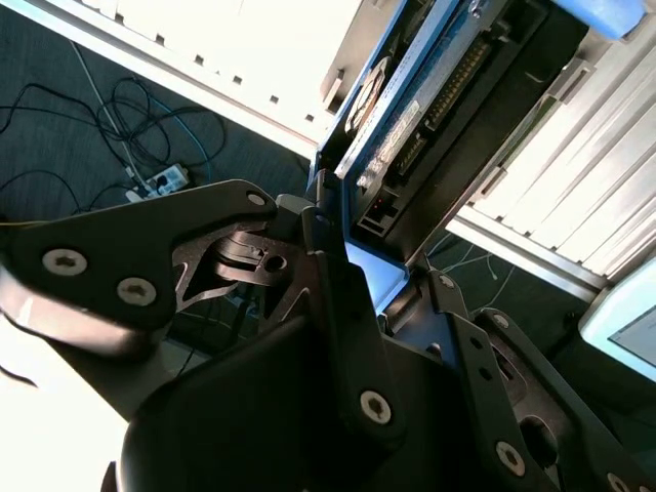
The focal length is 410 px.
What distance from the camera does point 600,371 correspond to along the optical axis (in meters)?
1.689

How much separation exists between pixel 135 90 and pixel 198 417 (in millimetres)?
1430

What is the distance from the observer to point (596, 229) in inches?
17.92

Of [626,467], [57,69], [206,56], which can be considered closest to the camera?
[626,467]

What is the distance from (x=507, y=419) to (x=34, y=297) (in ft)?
0.289

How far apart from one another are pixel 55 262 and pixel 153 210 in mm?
24

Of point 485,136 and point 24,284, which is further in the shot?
point 485,136

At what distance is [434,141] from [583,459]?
0.089m

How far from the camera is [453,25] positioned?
12.1 cm

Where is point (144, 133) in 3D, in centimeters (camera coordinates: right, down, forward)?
(-60.3, -36.4, 133.5)

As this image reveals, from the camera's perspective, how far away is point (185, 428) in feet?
0.185

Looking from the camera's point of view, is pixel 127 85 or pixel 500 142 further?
pixel 127 85

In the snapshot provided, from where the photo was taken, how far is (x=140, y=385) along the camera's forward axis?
65mm

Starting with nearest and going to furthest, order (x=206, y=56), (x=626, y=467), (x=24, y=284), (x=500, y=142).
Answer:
(x=24, y=284), (x=626, y=467), (x=500, y=142), (x=206, y=56)

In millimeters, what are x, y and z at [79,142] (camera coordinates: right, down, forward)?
(-838, -342, 1364)

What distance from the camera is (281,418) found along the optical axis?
6.5 cm

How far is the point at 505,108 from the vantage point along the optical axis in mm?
114

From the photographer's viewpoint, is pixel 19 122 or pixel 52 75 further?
pixel 19 122

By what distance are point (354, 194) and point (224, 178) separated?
1322 mm

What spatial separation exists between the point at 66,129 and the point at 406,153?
60.92 inches

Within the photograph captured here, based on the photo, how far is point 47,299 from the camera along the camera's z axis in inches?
2.40

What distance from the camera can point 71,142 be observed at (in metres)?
1.366

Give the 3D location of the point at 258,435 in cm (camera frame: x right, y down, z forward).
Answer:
(-1.0, 2.9, 6.1)
